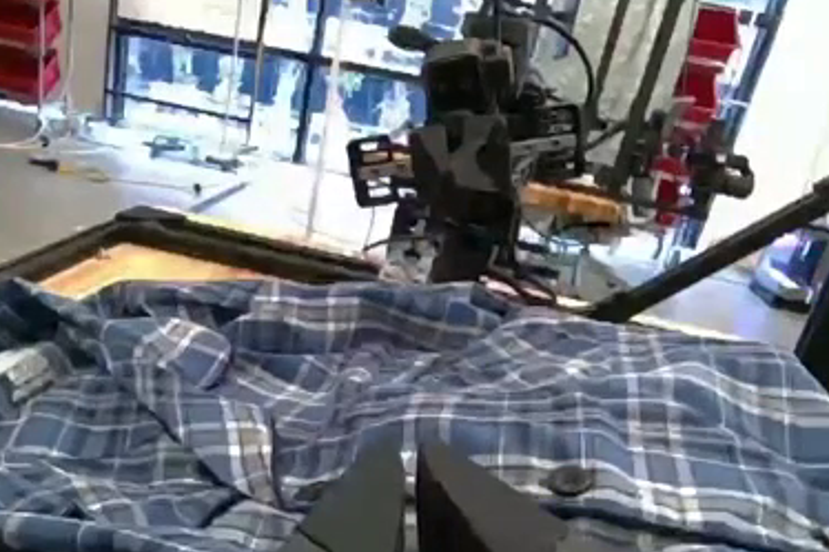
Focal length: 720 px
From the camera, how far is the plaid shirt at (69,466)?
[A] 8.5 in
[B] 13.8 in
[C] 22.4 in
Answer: B
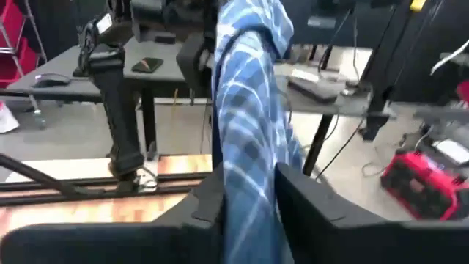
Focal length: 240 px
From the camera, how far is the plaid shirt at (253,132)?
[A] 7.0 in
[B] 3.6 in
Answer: B
